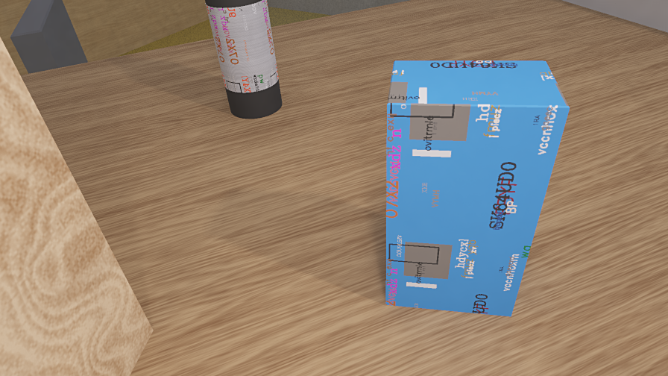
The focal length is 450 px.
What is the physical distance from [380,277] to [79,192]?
23.6 centimetres

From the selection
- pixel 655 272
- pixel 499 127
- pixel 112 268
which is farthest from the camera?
pixel 655 272

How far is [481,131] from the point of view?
25.2 cm

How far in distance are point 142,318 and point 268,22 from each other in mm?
397

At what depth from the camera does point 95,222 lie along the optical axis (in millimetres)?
285

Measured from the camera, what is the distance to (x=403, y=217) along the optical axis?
301 millimetres

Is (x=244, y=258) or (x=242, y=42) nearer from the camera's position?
(x=244, y=258)

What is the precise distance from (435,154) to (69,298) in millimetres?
233

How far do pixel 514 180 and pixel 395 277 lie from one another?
118 mm

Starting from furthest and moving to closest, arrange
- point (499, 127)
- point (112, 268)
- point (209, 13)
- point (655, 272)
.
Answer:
point (209, 13), point (655, 272), point (112, 268), point (499, 127)

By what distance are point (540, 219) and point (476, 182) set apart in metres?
0.19

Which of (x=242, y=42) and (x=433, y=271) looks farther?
(x=242, y=42)

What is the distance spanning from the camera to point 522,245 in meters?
0.30

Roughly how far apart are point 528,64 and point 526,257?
0.13m

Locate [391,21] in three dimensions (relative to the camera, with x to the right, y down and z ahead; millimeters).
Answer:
(119, -343, 921)

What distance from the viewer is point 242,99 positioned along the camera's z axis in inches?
24.00

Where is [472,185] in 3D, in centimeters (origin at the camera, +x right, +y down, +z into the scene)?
(8.5, -0.2, 27.6)

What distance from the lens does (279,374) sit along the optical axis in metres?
0.32

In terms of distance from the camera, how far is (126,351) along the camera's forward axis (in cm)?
32.2

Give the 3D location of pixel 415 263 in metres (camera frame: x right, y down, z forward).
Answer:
(0.059, 0.055, 0.326)

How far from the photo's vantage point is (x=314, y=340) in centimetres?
33.9

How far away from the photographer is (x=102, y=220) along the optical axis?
47.1cm
